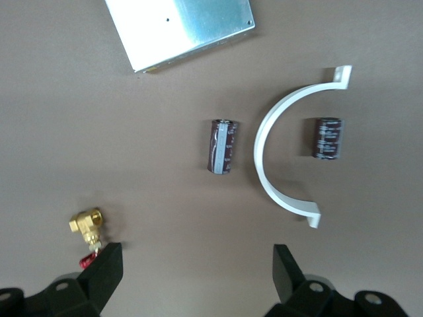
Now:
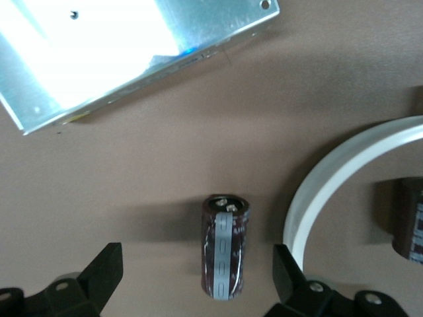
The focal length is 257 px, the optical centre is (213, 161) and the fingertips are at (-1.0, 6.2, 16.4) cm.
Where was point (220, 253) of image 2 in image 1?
[219, 145]
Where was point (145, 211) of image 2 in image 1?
[179, 125]
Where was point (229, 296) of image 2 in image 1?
[222, 171]
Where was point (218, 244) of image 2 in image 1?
[219, 139]
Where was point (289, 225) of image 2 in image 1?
[256, 140]
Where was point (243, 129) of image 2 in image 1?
[236, 84]
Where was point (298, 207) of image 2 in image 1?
[261, 128]
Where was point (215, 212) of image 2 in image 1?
[218, 123]
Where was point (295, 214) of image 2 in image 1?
[259, 132]
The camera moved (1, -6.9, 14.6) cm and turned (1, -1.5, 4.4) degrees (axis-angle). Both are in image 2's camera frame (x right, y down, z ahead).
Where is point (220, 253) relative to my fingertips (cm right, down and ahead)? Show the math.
Same point in image 1: (219, 145)
Lens distortion: small
With the camera's turn undone = (219, 145) rotated by (-1, 1.5, -4.4) degrees = (225, 149)
Disparity in y = 149 − 253 = -104 px
Pixels from centre = 149 − 161 = -12 px
Depth = (focal length × move down − pixels from centre × move ahead) ÷ disparity = (257 × (-6.9) − (-12) × 14.6) ÷ (-104) = (-1773.3 − (-175.2)) ÷ (-104) = -1598.1 ÷ (-104) = 15.4 cm
Right of the camera = (x − centre x) × depth ÷ focal length = (220 − 213) × 15.4 ÷ 257 = 0.4 cm
Down from the camera = (y − centre y) × depth ÷ focal length = (253 − 161) × 15.4 ÷ 257 = 5.5 cm
From the fingertips = (right, down, depth) − fingertips = (0.4, 5.5, 15.4) − (-1.0, 6.2, 16.4) = (1.4, -0.7, -1.0) cm
Is that point where the fingertips would close? yes
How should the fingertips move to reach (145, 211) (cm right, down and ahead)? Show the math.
Same point in image 1: (179, 125)
Lens distortion: small
With the camera's turn undone = (179, 125) rotated by (-1, 1.5, -4.4) degrees = (183, 132)
Disparity in y = 132 − 211 = -79 px
Pixels from centre = 132 − 161 = -29 px
Depth = (focal length × move down − pixels from centre × move ahead) ÷ disparity = (257 × (-6.9) − (-29) × 14.6) ÷ (-79) = (-1773.3 − (-423.4)) ÷ (-79) = -1349.9 ÷ (-79) = 17.1 cm
Right of the camera = (x − centre x) × depth ÷ focal length = (145 − 213) × 17.1 ÷ 257 = -4.5 cm
Down from the camera = (y − centre y) × depth ÷ focal length = (211 − 161) × 17.1 ÷ 257 = 3.3 cm
From the fingertips = (right, down, depth) − fingertips = (-4.5, 3.3, 17.1) − (-1.0, 6.2, 16.4) = (-3.5, -2.9, 0.7) cm
Is that point where the fingertips would close? no
